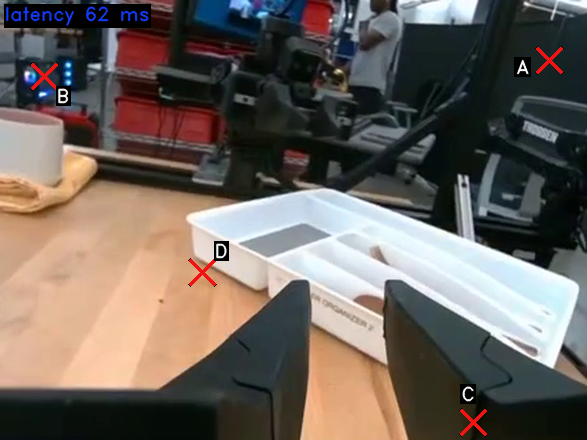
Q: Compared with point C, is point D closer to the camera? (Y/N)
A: N.
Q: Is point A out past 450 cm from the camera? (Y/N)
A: N.
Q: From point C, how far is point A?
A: 355.4 cm.
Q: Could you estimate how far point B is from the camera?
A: 398.4 cm.
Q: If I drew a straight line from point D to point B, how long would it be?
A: 429.4 cm.
